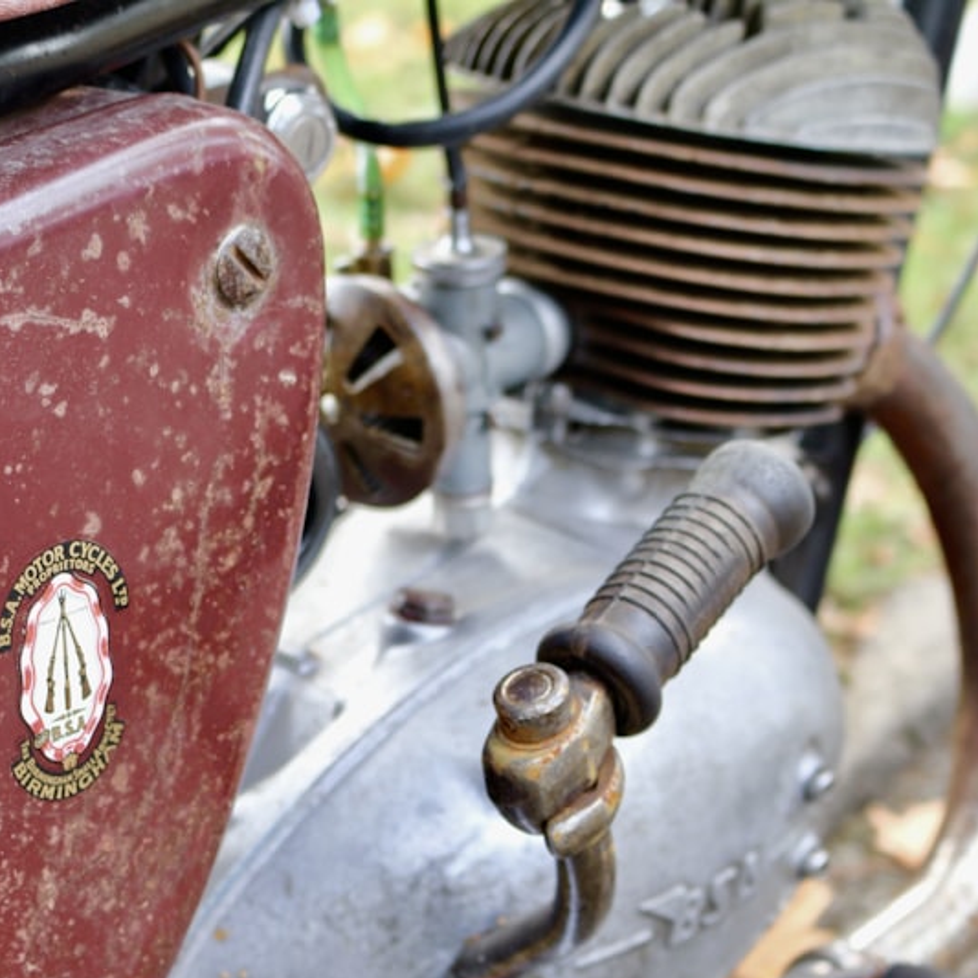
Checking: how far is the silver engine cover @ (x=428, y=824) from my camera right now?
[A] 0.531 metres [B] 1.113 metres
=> B
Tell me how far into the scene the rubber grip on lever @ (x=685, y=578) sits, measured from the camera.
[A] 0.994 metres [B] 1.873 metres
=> A
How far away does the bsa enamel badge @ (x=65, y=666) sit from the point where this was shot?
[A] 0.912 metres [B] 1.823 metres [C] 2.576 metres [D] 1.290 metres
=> A
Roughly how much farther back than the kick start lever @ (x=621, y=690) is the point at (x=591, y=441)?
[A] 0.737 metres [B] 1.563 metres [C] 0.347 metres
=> C
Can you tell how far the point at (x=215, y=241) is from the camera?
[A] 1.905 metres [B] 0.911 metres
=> B
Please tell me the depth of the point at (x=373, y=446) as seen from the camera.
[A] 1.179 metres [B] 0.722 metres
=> A
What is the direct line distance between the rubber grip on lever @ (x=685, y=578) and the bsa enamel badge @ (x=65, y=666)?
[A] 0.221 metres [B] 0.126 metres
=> A
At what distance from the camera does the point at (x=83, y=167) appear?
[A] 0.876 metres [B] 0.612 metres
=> A
